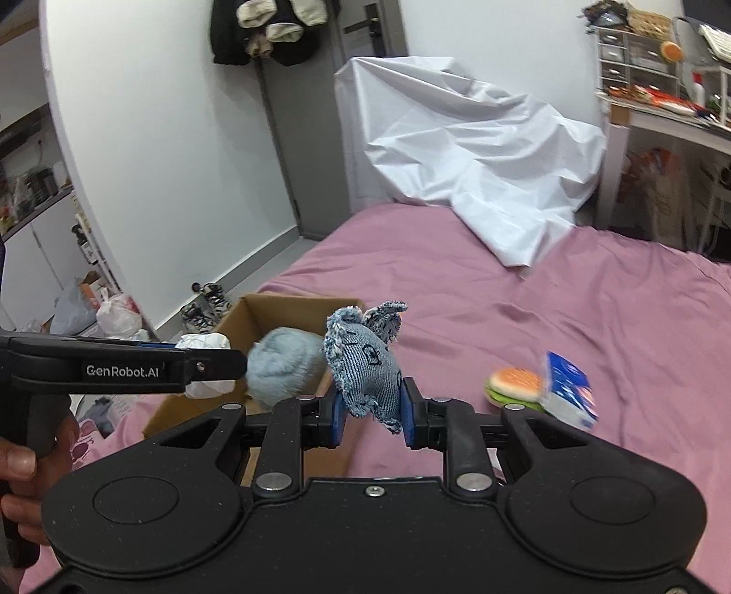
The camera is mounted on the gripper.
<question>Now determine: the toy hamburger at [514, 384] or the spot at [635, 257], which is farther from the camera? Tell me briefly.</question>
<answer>It would be the spot at [635, 257].</answer>
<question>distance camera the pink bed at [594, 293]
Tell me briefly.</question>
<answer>I'd say 14.8 in.</answer>
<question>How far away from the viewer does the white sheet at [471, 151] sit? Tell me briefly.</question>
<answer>I'd say 28.0 in.</answer>
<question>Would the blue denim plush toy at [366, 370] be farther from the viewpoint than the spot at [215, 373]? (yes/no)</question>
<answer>no</answer>
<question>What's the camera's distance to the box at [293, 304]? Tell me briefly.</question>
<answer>Around 13.7 in.</answer>
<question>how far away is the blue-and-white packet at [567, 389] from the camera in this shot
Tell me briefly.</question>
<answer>9.3 in.</answer>
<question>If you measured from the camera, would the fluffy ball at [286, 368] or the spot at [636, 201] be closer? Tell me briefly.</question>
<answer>It looks like the fluffy ball at [286, 368] is nearer.</answer>
